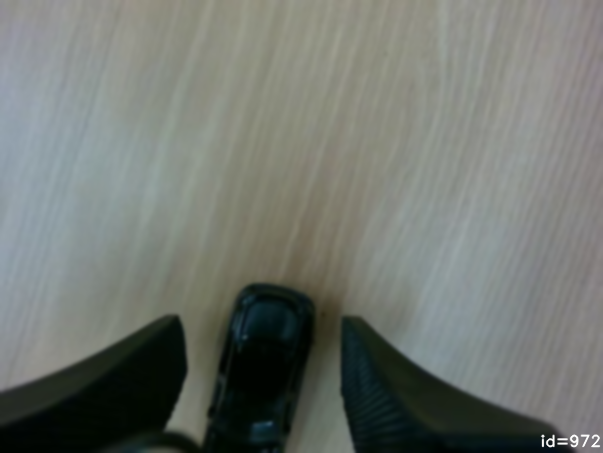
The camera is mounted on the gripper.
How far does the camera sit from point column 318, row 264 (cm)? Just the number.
13.1
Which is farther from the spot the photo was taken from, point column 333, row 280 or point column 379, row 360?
point column 333, row 280
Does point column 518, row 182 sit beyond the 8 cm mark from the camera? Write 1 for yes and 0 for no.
1
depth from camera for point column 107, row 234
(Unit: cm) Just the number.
13.1
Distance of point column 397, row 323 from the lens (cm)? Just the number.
13.2
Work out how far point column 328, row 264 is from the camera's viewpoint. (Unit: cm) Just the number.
13.1
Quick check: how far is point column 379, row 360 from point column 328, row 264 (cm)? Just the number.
4.8
